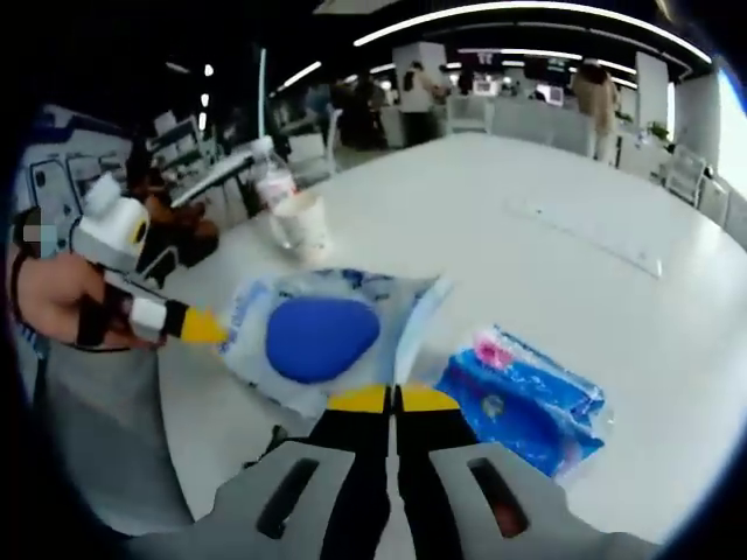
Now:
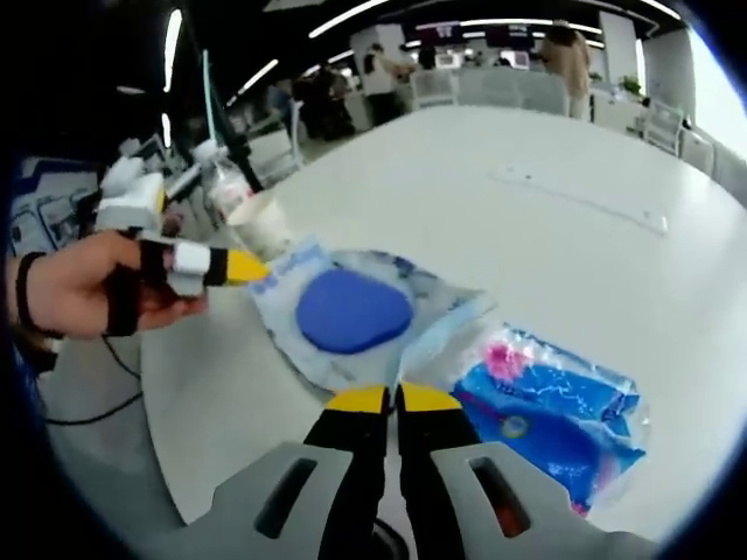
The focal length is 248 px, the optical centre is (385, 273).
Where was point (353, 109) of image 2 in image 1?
[387, 122]
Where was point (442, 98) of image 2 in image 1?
[475, 125]
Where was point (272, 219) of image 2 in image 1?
[313, 216]
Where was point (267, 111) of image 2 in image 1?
[303, 112]
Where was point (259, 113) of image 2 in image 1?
[295, 113]
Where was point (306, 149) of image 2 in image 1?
[339, 157]
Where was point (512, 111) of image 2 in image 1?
[537, 147]
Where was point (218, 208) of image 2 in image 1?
[263, 199]
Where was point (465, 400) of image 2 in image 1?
[456, 378]
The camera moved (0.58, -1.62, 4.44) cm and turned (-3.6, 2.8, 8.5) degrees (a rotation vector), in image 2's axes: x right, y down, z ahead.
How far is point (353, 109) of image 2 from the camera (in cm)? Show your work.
In image 1: (387, 122)
Lens distortion: too large to triangulate
Depth ≈ 324.5 cm
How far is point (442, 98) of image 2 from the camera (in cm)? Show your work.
In image 1: (475, 125)
Lens distortion: too large to triangulate
Depth ≈ 222.2 cm
